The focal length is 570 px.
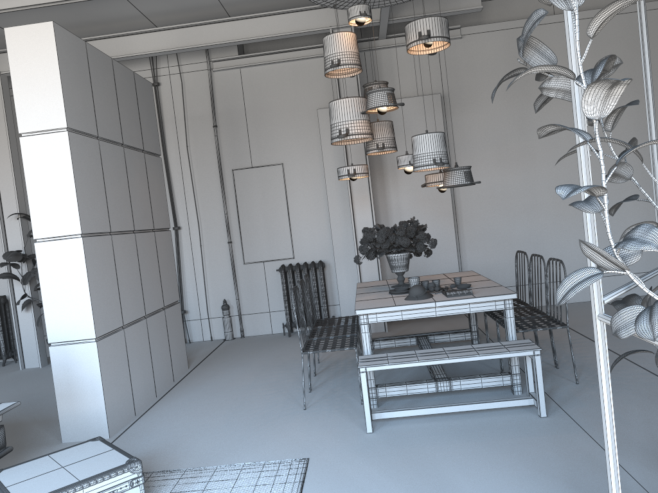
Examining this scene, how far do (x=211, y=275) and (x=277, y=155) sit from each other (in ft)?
6.31

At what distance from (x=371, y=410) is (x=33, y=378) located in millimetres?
4829

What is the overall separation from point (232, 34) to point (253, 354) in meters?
4.01

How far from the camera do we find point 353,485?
322cm

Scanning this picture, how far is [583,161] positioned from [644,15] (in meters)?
1.04

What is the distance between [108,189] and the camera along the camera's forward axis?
4956 mm

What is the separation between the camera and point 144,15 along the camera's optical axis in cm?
715

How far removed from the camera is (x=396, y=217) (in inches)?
302

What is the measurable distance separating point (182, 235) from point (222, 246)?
0.59 metres

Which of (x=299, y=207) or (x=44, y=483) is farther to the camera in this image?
(x=299, y=207)

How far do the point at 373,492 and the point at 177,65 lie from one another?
6.59m

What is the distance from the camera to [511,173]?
7717 mm

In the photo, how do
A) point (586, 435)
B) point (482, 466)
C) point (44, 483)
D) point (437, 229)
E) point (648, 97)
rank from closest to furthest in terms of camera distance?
point (648, 97)
point (44, 483)
point (482, 466)
point (586, 435)
point (437, 229)

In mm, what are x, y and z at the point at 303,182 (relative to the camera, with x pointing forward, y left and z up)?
(7892, 352, 885)

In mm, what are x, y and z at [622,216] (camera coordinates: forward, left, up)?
(7664, -3954, 410)

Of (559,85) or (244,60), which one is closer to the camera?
(559,85)

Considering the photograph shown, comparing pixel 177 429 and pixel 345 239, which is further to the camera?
pixel 345 239

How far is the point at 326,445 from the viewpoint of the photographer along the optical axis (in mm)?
3831

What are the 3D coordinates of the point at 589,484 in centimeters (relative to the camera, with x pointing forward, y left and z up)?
(293, -134, -123)

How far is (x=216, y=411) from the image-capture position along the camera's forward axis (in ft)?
15.9

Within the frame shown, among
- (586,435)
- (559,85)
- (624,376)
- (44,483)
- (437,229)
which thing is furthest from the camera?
(437,229)

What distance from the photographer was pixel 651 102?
2270 mm

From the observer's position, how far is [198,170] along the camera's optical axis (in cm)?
797
